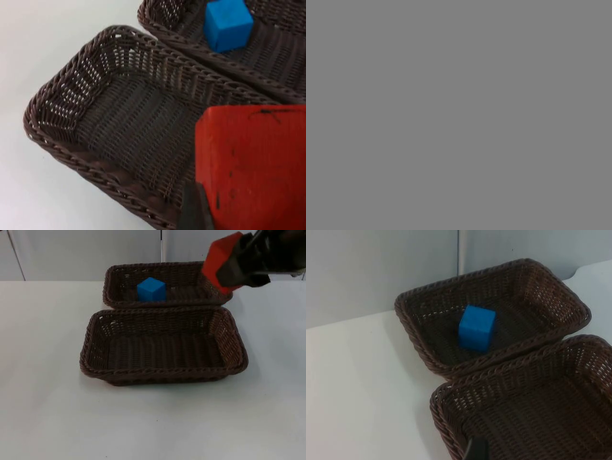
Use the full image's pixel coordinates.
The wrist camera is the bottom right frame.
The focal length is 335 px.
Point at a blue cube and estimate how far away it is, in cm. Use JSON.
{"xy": [478, 327], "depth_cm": 52.4}
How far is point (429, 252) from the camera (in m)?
0.580
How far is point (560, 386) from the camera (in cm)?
53.4
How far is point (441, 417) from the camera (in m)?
0.429
